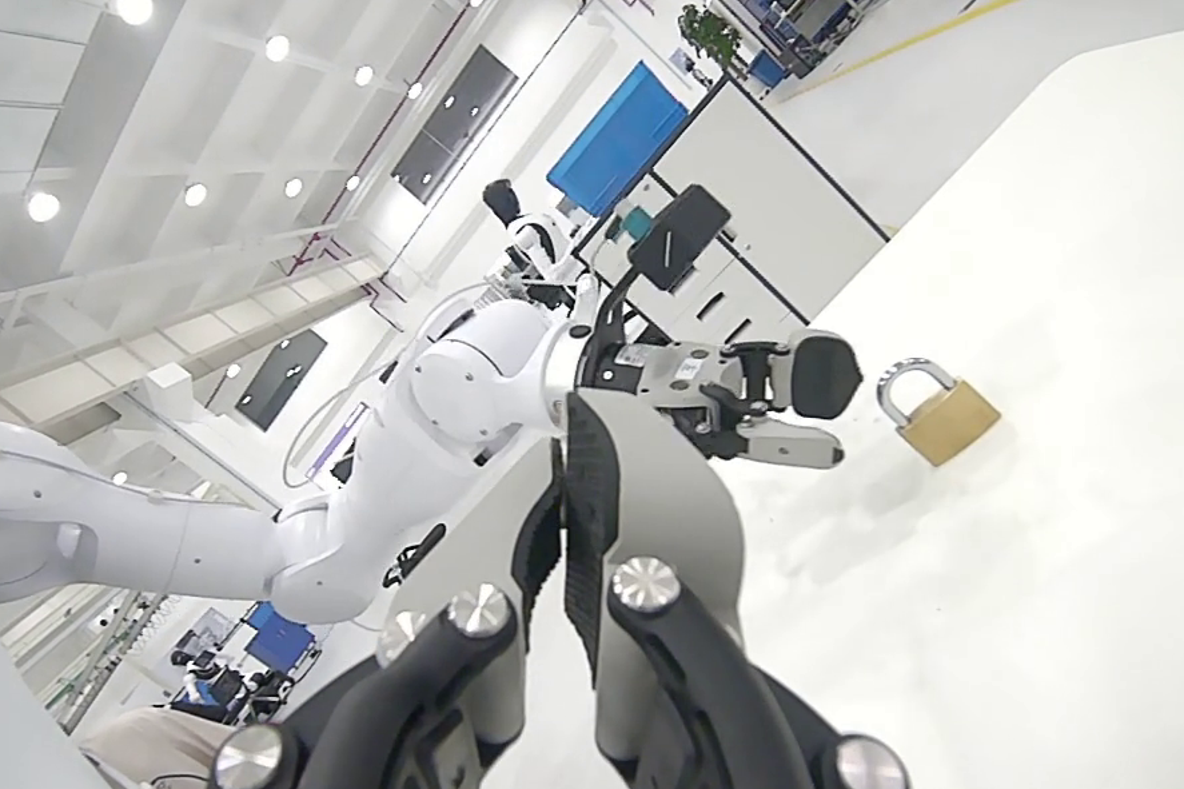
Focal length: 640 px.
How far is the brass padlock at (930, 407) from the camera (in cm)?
32.8
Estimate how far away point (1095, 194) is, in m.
0.379
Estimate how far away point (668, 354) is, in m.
0.404
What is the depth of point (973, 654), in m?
0.264
